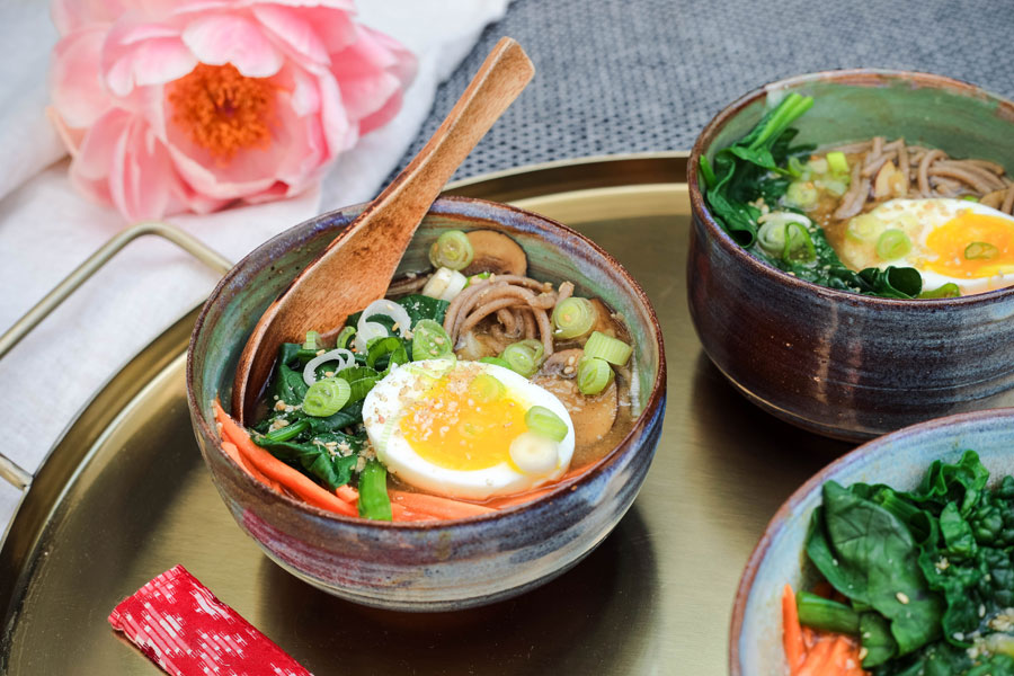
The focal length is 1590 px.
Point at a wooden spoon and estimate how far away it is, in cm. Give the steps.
Pixel: (377, 230)
Edge pixels: (232, 412), (523, 51)
Apparent size = √((523 - 232)² + (412 - 51)²) = 464 px
Actual size ≈ 14.1 cm
Depth = focal length · actual size / apparent size = 1590 · 14.1 / 464 = 48.3 cm
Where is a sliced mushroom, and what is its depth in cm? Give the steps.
Pixel: (577, 402)
Edge pixels: (550, 357), (604, 435)
Apparent size = √((604 - 550)² + (435 - 357)²) = 95 px
Actual size ≈ 2.8 cm
Depth = focal length · actual size / apparent size = 1590 · 2.8 / 95 = 46.9 cm
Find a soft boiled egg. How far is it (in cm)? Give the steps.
Pixel: (464, 429)
Edge pixels: (363, 409), (572, 452)
Apparent size = √((572 - 363)² + (452 - 409)²) = 213 px
Actual size ≈ 6.0 cm
Depth = focal length · actual size / apparent size = 1590 · 6.0 / 213 = 44.8 cm
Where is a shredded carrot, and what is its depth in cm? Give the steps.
Pixel: (279, 468)
Edge pixels: (213, 405), (356, 515)
Apparent size = √((356 - 213)² + (515 - 405)²) = 180 px
Actual size ≈ 4.8 cm
Depth = focal length · actual size / apparent size = 1590 · 4.8 / 180 = 42.4 cm
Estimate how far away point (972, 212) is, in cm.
51.2
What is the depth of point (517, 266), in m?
0.488
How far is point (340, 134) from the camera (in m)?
0.579
